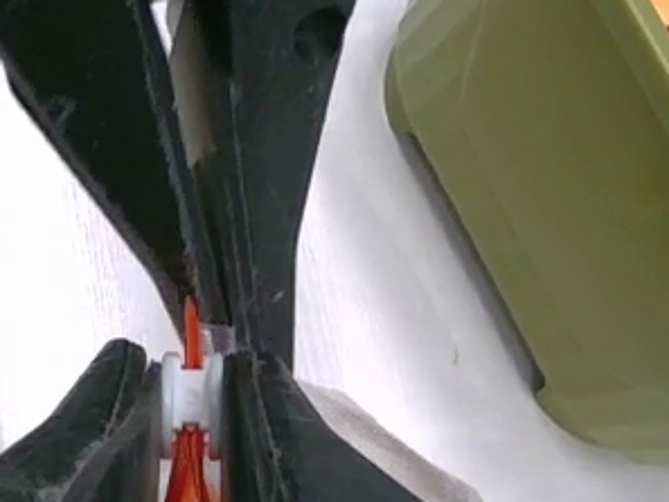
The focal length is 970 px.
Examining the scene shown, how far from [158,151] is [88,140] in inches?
0.39

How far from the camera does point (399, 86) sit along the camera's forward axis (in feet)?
1.38

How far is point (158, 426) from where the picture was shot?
0.13 meters

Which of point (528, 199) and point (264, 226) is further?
point (528, 199)

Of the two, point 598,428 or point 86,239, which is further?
point 598,428

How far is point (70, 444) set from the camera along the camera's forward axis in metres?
0.10

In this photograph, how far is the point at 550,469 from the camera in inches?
17.17

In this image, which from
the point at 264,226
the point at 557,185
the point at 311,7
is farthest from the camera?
the point at 557,185

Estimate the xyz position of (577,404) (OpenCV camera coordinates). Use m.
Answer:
(0.096, 0.062, 0.407)

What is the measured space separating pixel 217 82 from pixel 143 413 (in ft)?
0.15

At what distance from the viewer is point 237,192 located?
0.469 feet

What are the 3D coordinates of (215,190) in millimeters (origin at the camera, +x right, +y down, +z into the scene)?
(-18, -9, 145)

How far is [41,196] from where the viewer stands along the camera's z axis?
37.2 centimetres

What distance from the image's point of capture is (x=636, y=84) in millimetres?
303

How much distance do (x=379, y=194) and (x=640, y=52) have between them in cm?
16.3

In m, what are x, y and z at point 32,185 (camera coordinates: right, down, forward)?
(-0.120, -0.026, 0.372)

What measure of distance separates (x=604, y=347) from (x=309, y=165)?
25.3cm

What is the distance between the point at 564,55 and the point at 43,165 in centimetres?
19.8

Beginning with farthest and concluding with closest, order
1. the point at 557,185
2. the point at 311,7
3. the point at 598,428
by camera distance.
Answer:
the point at 598,428 > the point at 557,185 > the point at 311,7

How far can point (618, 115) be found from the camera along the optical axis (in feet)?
1.03

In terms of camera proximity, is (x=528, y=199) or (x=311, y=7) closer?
(x=311, y=7)

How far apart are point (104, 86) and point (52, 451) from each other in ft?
0.16

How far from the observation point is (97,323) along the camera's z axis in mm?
369
